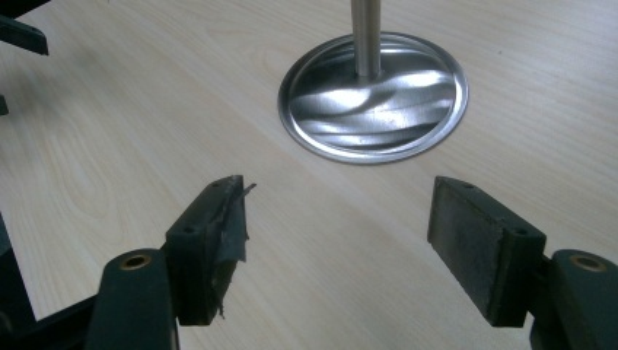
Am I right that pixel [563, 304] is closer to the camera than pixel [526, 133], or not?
yep
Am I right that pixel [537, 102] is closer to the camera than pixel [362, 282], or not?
nope
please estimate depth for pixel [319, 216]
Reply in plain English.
Maybe 20.6 centimetres.
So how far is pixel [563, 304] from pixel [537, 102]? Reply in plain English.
Approximately 21.6 centimetres.
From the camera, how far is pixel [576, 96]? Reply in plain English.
Looks like 22.1 centimetres.
